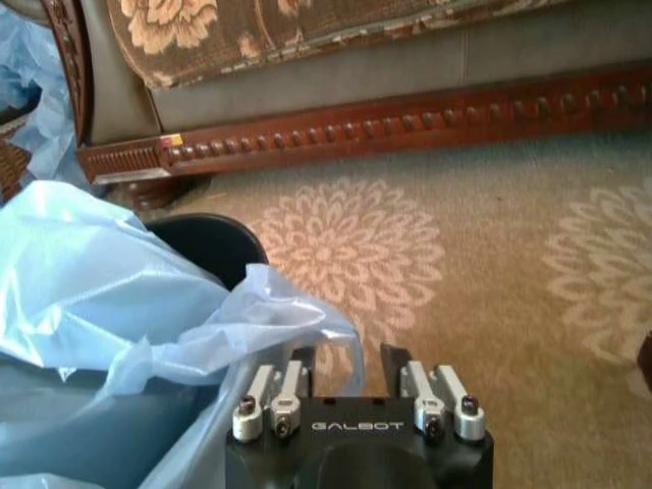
How far back from the lens is the spot at x=127, y=177?
A. 1750 mm B. 845 mm C. 3625 mm
B
Looking at this photo, is the spot at x=474, y=238 or the spot at x=153, y=101 farther from where the picture was taken?
A. the spot at x=474, y=238 B. the spot at x=153, y=101
B
Let me know the depth of the spot at x=459, y=357.
A. 457 mm B. 145 mm C. 213 mm D. 312 mm
A
distance camera the spot at x=216, y=141
A. 358 mm B. 756 mm
B
